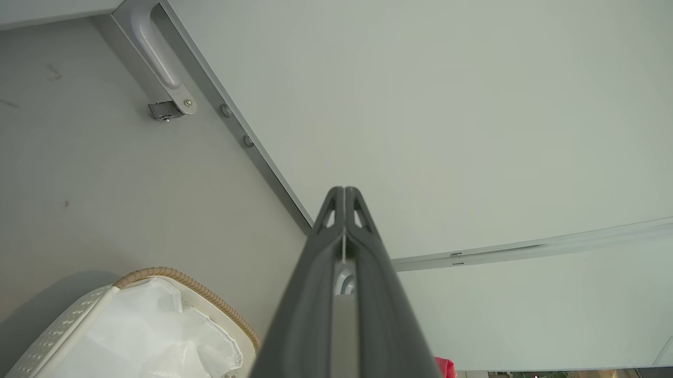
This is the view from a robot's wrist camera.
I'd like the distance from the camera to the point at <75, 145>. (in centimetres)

Roughly 38.1cm.

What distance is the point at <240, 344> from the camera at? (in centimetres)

Roughly 43.3cm.

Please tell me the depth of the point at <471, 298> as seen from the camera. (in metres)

Roughly 0.942m.

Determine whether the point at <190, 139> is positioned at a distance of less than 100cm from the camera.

Yes.

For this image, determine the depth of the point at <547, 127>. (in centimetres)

Roughly 51.8cm.

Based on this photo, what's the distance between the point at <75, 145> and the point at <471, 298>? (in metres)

Roughly 1.182m.

